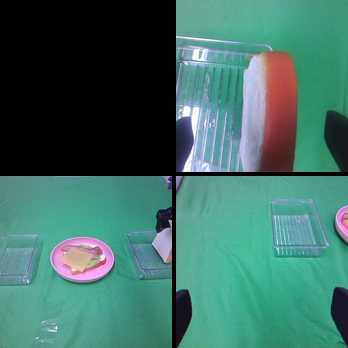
<question>From this vantage point, how far off is pixel (x=213, y=105)? A rough figure will do.</question>
<answer>Pixel (x=213, y=105) lies at roughly 0.30 m from the camera.</answer>
<question>What is the distance between the camera and pixel (x=216, y=102)? A rough figure will do.</question>
<answer>Looking through the camera, pixel (x=216, y=102) is about 0.30 m away.</answer>
<question>In terms of depth, which comes first from the camera: pixel (x=292, y=5) or pixel (x=202, y=145)?</question>
<answer>Comparing pixel (x=292, y=5) and pixel (x=202, y=145), the smaller distance from the camera belongs to pixel (x=202, y=145).</answer>
<question>If I'm looking through this camera, how far away is pixel (x=211, y=70)? A rough figure will do.</question>
<answer>Pixel (x=211, y=70) appears at a camera distance of 0.31 m.</answer>
